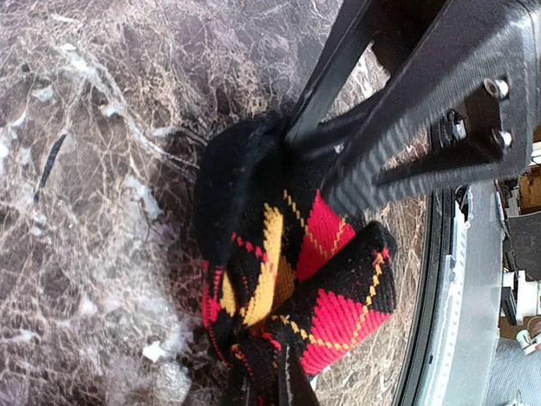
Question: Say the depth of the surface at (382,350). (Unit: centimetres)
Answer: 16.0 cm.

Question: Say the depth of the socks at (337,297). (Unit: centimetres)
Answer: 9.2 cm.

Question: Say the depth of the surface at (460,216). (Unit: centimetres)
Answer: 29.5 cm.

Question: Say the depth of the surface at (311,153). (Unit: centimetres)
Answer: 12.8 cm.

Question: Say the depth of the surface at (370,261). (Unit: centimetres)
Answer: 9.3 cm.

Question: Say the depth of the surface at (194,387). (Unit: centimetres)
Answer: 8.6 cm.

